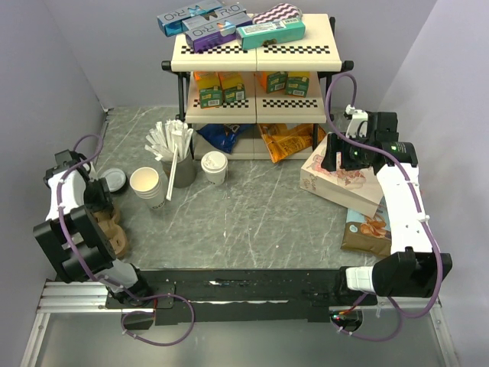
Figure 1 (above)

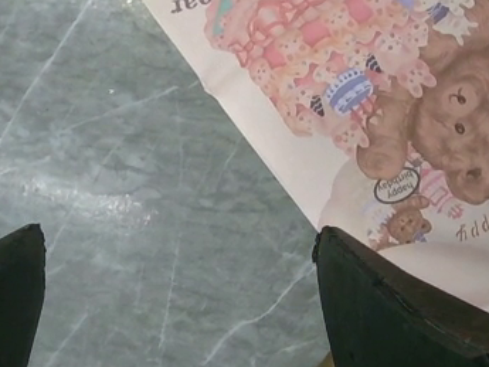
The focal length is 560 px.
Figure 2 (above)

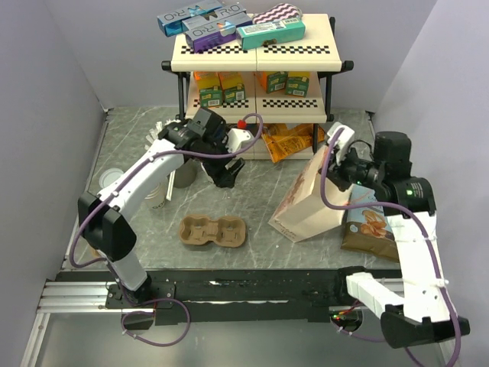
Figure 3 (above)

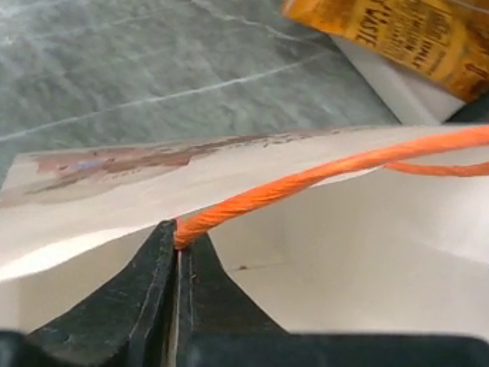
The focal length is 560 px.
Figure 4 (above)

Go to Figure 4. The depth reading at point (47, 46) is 452 mm.
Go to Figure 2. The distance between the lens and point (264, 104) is 246 mm.
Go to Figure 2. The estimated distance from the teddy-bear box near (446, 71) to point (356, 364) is 161 mm.
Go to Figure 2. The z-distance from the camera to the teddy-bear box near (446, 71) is 237 mm.
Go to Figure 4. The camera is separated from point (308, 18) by 450 mm.
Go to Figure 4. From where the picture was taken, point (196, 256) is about 118 mm away.
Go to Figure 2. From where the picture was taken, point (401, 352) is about 89 mm away.
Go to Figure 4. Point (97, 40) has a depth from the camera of 463 mm.
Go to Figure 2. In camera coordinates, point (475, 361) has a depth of 66 mm.
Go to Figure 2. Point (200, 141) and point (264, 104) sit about 137 mm from each other.
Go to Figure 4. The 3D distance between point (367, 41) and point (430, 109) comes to 89 mm.
